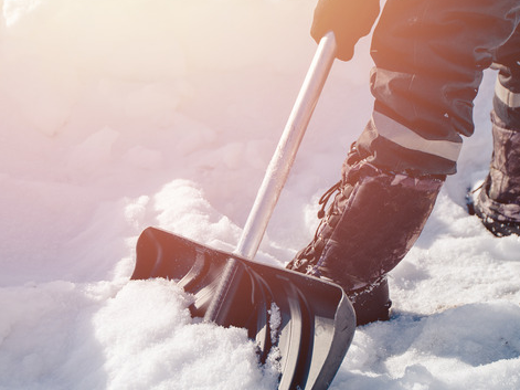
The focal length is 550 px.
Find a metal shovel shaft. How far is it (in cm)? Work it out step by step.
Pixel: (277, 171)
Endpoints: (215, 322), (332, 34)
Size in the image = √((332 − 215)² + (322 − 34)²) = 311 px
True size ≈ 64.6 cm
Depth = focal length × true size / size in the image = 550 × 64.6 / 311 = 114.2 cm
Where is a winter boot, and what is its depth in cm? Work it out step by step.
Pixel: (367, 232)
Endpoints: (342, 285), (393, 175)
Size in the image = √((393 − 342)² + (285 − 175)²) = 121 px
True size ≈ 24.4 cm
Depth = focal length × true size / size in the image = 550 × 24.4 / 121 = 110.9 cm
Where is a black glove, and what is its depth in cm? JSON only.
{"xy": [346, 16], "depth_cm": 119.2}
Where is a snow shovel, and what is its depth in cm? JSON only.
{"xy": [261, 288], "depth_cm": 107.6}
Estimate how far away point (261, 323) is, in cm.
106.0
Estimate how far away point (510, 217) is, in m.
1.481
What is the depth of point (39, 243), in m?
1.398
